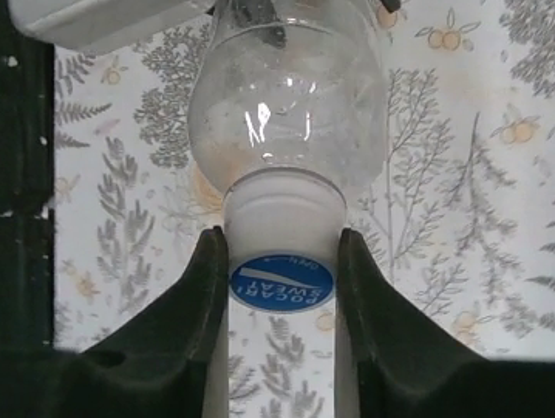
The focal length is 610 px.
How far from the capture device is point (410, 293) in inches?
13.18

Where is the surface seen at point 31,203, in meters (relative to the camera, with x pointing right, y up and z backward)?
(-0.152, 0.004, -0.379)

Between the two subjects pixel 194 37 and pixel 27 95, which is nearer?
pixel 194 37

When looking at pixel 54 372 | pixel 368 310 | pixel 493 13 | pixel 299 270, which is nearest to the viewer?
pixel 54 372

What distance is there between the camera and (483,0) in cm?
30.7

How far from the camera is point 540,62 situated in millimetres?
305

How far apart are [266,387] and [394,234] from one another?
0.117 metres

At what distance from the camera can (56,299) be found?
381 mm

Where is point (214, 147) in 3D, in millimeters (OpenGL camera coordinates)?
(-16, 15, -151)

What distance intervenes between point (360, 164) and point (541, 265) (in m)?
0.209

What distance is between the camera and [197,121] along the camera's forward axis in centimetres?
15.8

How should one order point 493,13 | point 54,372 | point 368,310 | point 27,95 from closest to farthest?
1. point 54,372
2. point 368,310
3. point 493,13
4. point 27,95

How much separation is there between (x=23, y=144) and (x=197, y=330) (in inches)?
12.89

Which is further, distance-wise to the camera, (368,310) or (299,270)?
(299,270)

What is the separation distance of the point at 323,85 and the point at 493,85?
19.8 centimetres

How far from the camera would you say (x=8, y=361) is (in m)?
0.035

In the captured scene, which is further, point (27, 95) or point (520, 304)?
point (27, 95)

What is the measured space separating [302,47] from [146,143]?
22.5 centimetres

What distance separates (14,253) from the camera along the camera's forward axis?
0.386 m

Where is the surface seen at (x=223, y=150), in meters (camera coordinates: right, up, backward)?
(-0.013, 0.014, -0.149)

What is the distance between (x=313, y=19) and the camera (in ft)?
0.501

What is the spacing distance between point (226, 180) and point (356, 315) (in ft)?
0.216

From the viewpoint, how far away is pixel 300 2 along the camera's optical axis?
6.17 inches
